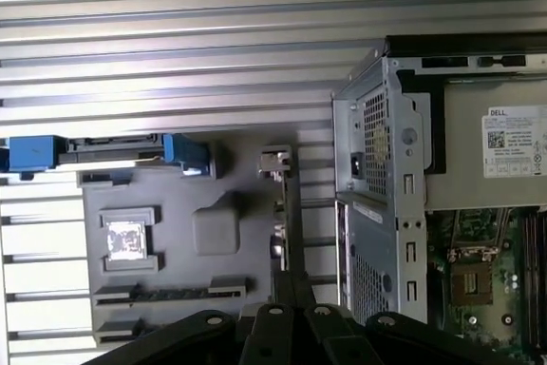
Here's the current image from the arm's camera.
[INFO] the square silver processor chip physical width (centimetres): 3.7
